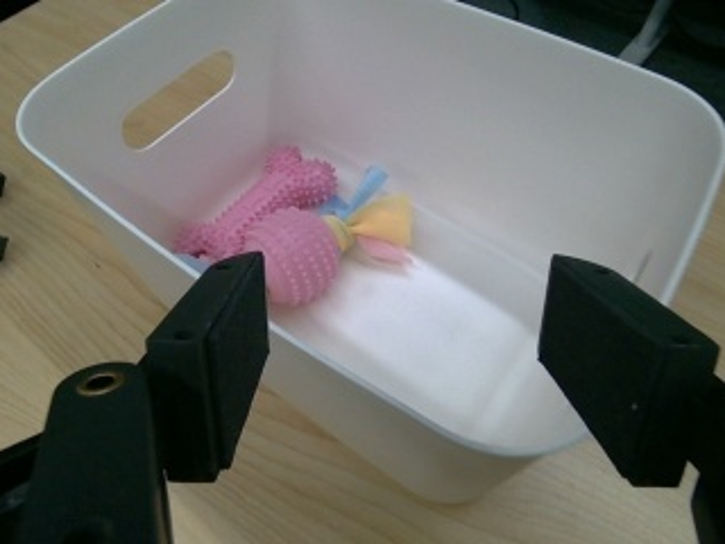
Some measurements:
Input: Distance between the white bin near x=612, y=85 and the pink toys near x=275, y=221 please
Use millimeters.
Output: 185 millimeters
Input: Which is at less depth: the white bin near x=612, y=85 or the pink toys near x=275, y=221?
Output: the white bin
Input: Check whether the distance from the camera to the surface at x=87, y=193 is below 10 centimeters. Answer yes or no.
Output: no
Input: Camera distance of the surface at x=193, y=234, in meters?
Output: 0.313 meters
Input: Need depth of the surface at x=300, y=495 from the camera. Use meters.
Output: 0.261 meters
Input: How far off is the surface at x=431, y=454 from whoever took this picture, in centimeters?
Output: 15.7 centimeters
